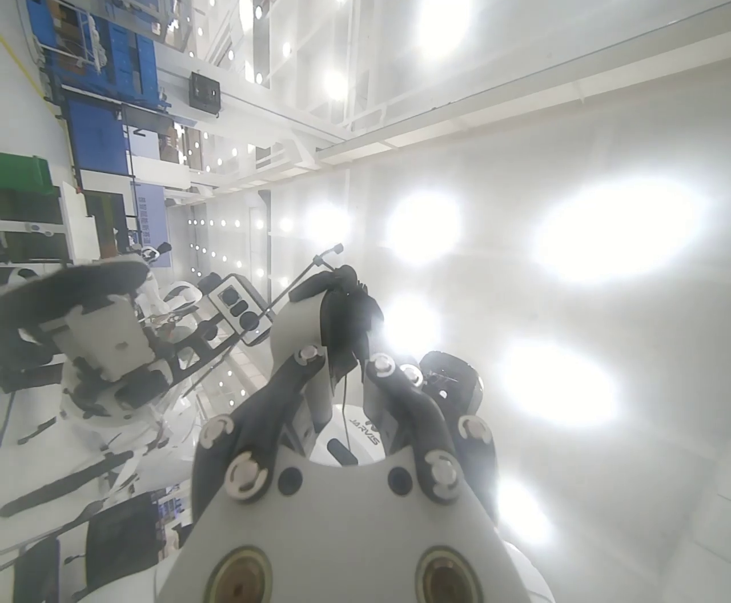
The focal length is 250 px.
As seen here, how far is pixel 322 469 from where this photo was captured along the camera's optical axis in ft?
0.21

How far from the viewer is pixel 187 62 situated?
2406mm

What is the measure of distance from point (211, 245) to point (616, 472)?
324.83 inches

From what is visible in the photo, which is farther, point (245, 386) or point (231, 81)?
point (245, 386)

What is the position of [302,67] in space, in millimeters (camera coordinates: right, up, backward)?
(-781, 3730, -4094)

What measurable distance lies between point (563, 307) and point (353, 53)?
3.71 m

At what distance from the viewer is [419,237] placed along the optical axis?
2.56 m

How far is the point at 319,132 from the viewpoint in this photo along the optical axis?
115.37 inches

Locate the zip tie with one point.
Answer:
(317,260)

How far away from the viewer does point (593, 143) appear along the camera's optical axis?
1703 mm

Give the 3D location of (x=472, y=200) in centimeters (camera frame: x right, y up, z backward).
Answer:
(108.8, 88.8, -229.2)

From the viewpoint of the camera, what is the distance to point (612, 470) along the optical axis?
5.830 feet

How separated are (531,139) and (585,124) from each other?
305 mm

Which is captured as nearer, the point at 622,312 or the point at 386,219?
the point at 622,312

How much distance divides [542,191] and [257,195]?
514.8 cm

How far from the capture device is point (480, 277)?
7.654ft

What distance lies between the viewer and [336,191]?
11.777ft

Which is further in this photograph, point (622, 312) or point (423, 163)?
point (423, 163)
